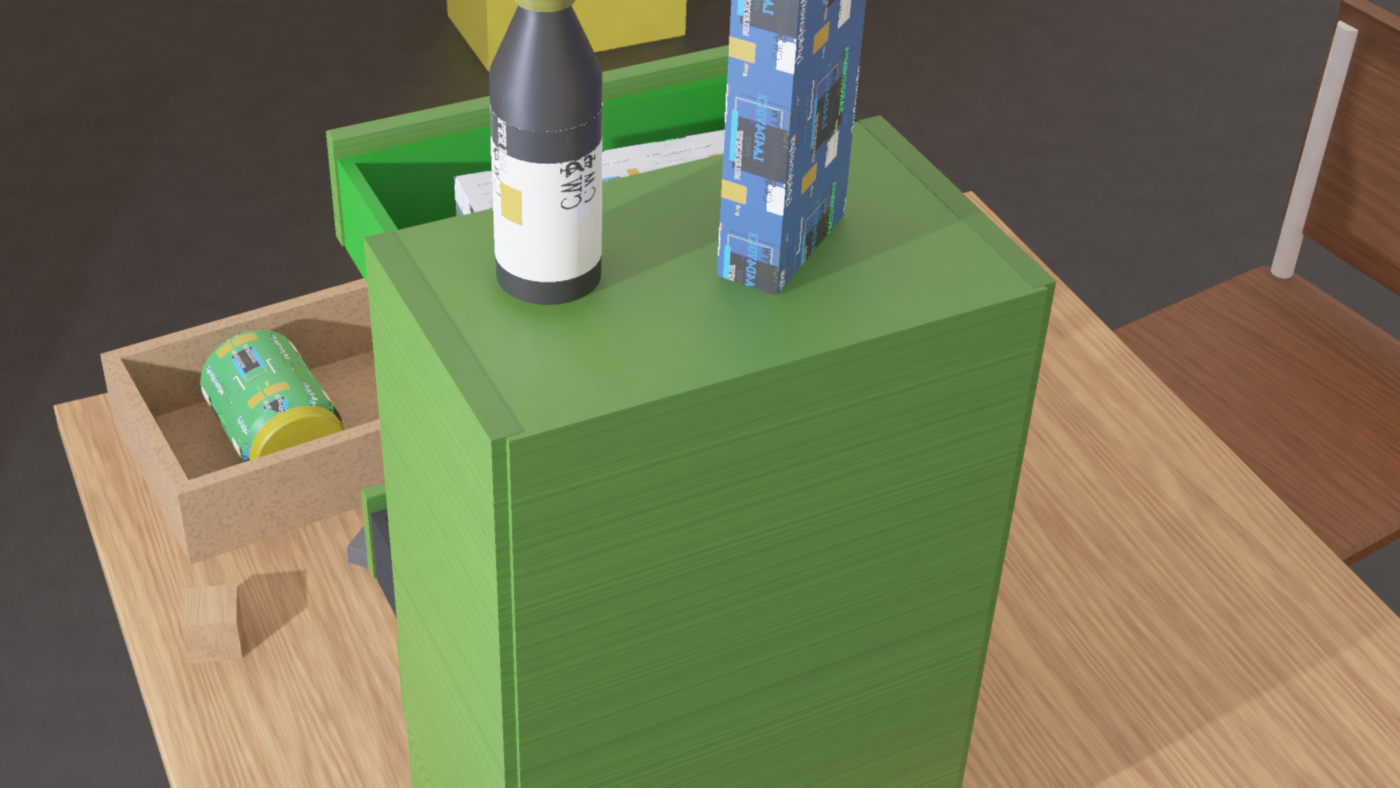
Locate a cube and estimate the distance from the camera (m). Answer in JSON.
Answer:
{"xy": [212, 623], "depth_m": 1.452}

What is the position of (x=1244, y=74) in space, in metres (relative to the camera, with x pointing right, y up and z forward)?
(1.085, 0.637, 3.881)

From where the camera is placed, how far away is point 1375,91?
231.8 centimetres

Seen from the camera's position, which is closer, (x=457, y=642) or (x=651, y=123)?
(x=457, y=642)

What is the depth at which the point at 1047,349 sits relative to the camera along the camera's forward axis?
1.82 meters

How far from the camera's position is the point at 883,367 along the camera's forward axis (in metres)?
1.01

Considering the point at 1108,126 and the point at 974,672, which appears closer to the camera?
the point at 974,672

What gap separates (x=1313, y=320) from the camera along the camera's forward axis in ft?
8.08

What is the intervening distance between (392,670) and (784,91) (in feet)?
2.27

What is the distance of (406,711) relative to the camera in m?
1.29

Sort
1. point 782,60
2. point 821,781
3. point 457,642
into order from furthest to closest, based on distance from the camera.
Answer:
point 821,781, point 457,642, point 782,60

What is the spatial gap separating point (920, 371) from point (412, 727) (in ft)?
1.50

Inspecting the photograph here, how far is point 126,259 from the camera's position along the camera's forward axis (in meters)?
3.25

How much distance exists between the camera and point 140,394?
166.9 centimetres

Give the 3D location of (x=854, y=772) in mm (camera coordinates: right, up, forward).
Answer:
(97, -239, 1229)

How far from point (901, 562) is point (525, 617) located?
0.24m

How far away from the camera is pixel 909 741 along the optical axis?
1.24 metres

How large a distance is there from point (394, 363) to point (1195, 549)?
0.81 metres
